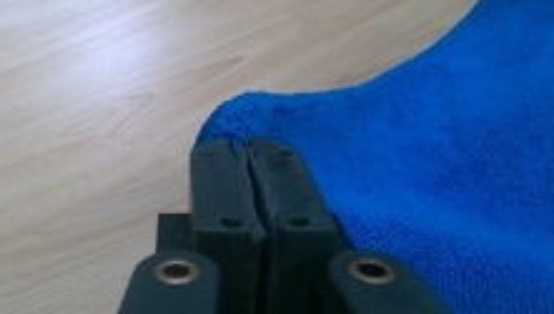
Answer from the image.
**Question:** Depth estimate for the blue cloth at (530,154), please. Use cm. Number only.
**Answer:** 19.9

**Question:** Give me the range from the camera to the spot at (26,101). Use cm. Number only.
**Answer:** 28.2

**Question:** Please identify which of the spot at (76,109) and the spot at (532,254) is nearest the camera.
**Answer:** spot at (532,254)

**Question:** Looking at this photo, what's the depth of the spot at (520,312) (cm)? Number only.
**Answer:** 16.1

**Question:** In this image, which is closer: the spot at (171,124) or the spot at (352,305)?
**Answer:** spot at (352,305)

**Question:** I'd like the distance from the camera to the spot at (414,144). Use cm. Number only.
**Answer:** 19.3

